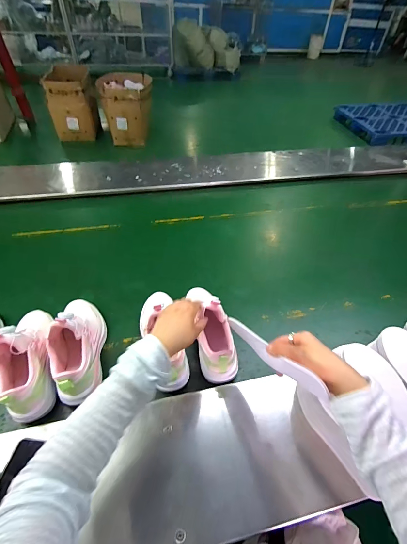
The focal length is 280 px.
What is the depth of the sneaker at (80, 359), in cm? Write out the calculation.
Edge pixels: (81, 299), (68, 405)
Physical size across the line of sight ≈ 22.7 cm
Size in the image = √((81 - 68)² + (405 - 299)²) = 107 px
Distance from the camera = focal length · physical size / size in the image = 280 · 22.7 / 107 = 59.4 cm
